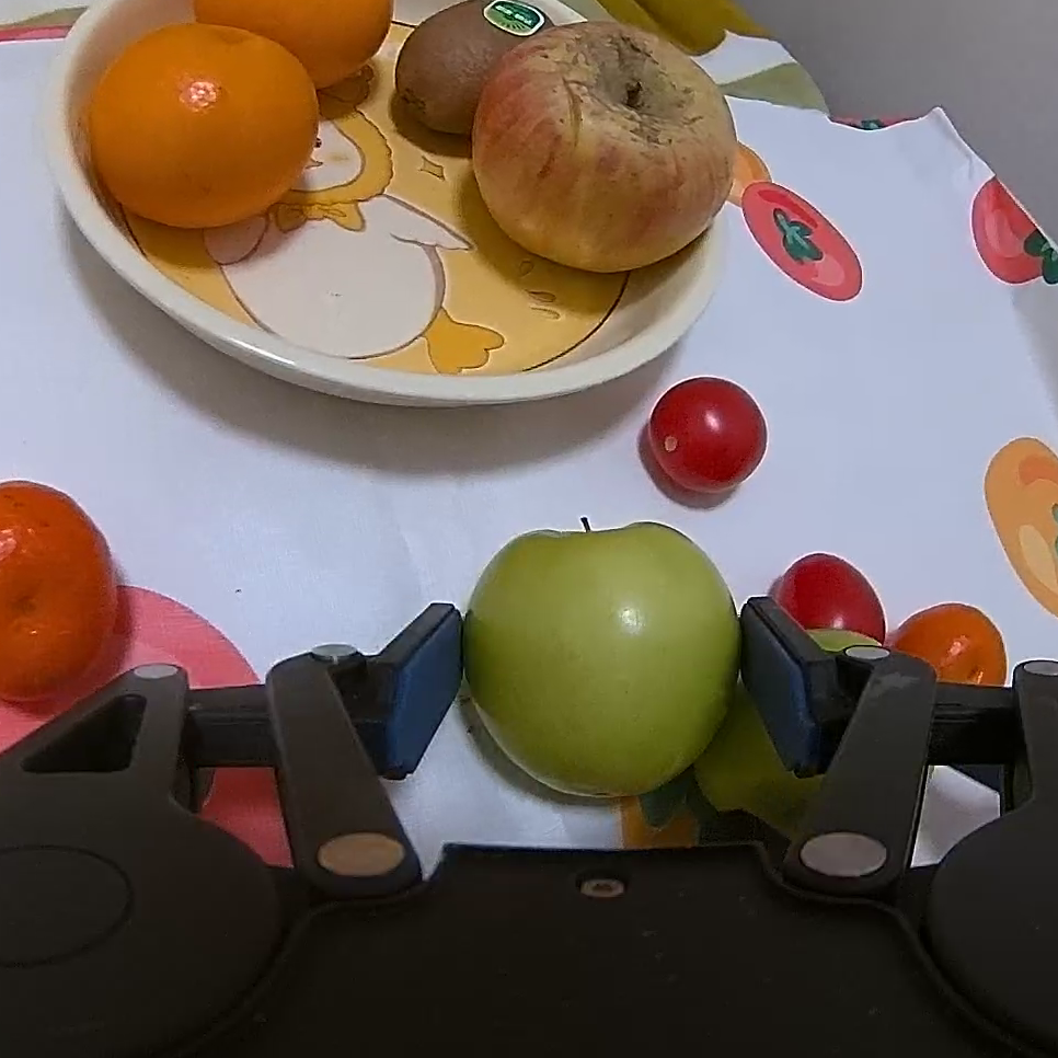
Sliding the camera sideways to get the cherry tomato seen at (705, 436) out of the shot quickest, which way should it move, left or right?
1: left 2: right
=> 1
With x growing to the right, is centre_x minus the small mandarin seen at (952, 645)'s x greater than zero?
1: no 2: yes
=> 1
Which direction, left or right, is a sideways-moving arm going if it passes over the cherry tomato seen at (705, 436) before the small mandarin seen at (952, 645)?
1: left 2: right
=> 2
